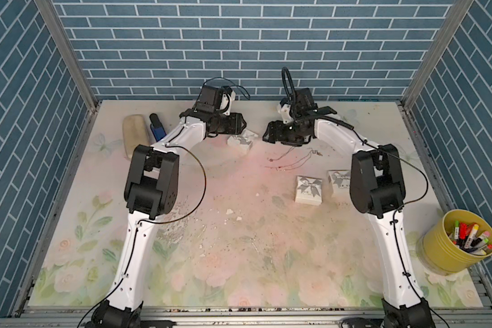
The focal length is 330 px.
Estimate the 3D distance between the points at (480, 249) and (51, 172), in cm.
115.6
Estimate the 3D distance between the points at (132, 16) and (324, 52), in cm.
62.9
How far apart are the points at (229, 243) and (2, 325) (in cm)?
56.6
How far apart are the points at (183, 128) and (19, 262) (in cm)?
57.0
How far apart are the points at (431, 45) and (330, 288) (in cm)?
82.8
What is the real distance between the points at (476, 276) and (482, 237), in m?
0.18
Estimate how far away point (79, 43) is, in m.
1.07
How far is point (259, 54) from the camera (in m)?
1.11
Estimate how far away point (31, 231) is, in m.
0.91
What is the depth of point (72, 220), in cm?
94.5
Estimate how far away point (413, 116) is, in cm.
126.6
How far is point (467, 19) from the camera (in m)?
0.96
